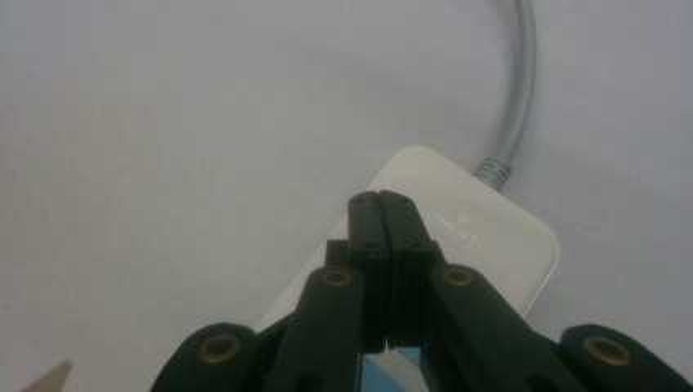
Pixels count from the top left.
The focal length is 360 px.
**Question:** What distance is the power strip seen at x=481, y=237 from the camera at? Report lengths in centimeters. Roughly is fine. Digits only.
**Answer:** 13

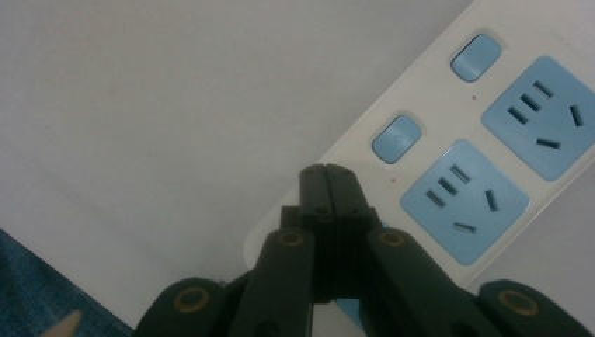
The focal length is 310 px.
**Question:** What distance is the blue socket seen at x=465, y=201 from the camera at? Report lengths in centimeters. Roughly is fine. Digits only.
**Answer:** 11

